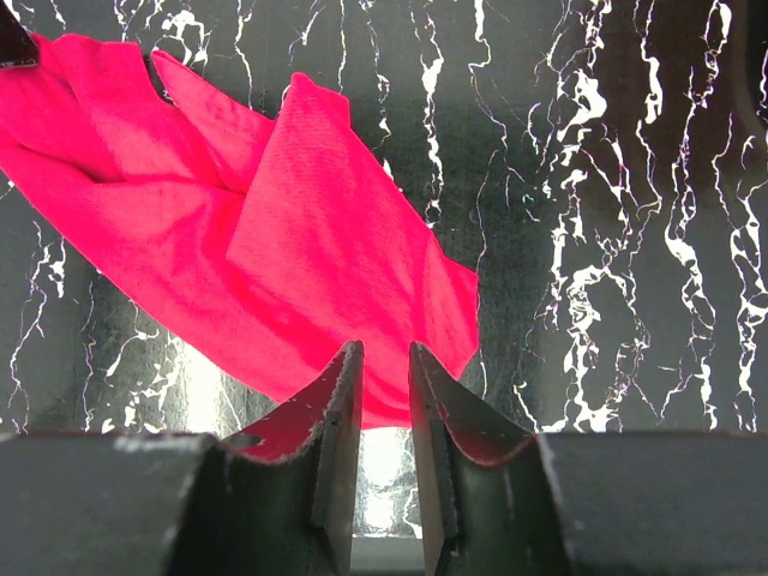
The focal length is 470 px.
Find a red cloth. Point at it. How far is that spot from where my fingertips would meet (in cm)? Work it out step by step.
Where the fingertips would meet: at (383, 354), depth ~ 14.9 cm
Red cloth: at (262, 234), depth ~ 31.6 cm
Forward = object depth - fingertip depth = 31.6 - 14.9 = 16.7 cm
Right of the fingertips ~ -8.3 cm
Down from the fingertips ~ -5.9 cm
Total distance = sqrt(forward**2 + right**2 + down**2) = sqrt(16.7**2 + (-8.3)**2 + (-5.9)**2) = 19.6 cm
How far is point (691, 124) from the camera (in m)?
0.371
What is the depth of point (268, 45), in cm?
35.3
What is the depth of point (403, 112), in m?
0.359
